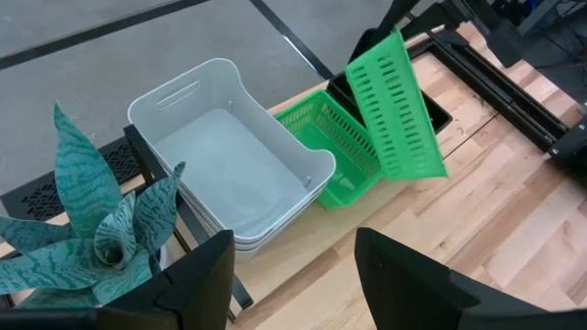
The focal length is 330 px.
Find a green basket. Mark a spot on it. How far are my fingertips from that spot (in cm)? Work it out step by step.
Where the fingertips would meet: at (294, 244), depth: about 11.0 cm
Green basket: at (379, 72), depth: about 33.4 cm
Ahead = object depth - fingertip depth = 33.4 - 11.0 = 22.4 cm
Right of the fingertips: about 10.7 cm
Down from the fingertips: about -13.5 cm
Distance = sqrt(ahead^2 + right^2 + down^2) = sqrt(22.4^2 + 10.7^2 + (-13.5)^2) = 28.3 cm
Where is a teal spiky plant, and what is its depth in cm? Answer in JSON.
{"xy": [88, 260], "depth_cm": 30.0}
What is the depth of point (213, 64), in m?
0.383
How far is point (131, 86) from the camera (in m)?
1.618
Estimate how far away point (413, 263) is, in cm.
7.7
